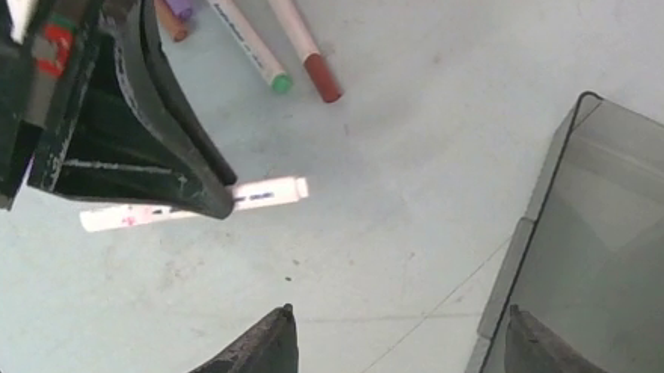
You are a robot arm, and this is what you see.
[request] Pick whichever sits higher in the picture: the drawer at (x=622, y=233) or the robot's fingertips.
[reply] The drawer at (x=622, y=233).
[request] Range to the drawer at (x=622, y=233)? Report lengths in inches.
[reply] 16.1 inches.
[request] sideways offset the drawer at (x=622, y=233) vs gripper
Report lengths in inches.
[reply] 5.4 inches right.
